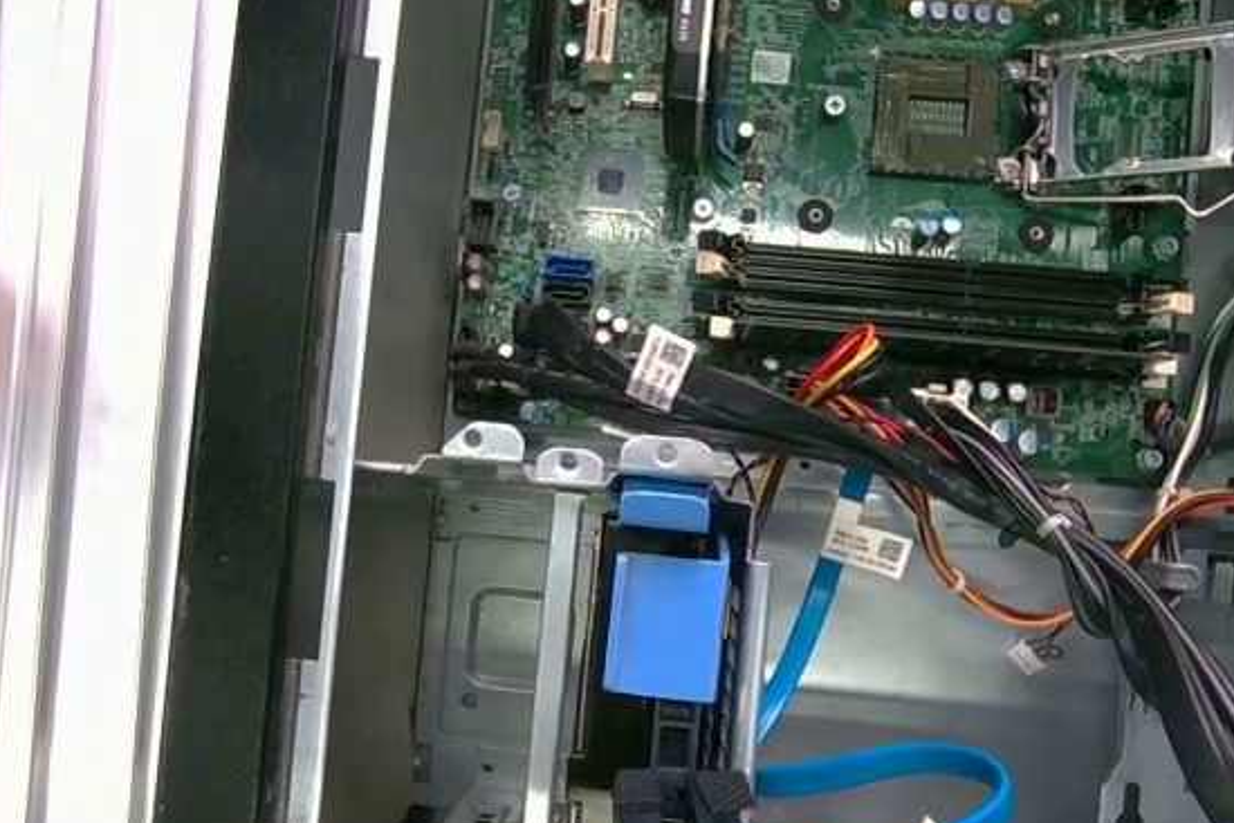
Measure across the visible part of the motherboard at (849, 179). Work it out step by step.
Actual size ≈ 23.5 cm
Edge pixels: (474, 155), (1181, 202)
Size in pixels = √((1181 − 474)² + (202 − 155)²) = 709 px
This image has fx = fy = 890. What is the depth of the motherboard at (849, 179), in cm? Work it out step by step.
Distance from the camera = focal length × actual size / size in pixels = 890 × 23.5 / 709 = 29.5 cm
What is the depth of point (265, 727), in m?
0.152
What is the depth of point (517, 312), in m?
0.279
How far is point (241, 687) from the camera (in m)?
0.151
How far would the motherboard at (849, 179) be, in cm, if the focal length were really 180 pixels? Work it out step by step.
Distance from the camera = focal length × actual size / size in pixels = 180 × 23.5 / 709 = 6.0 cm
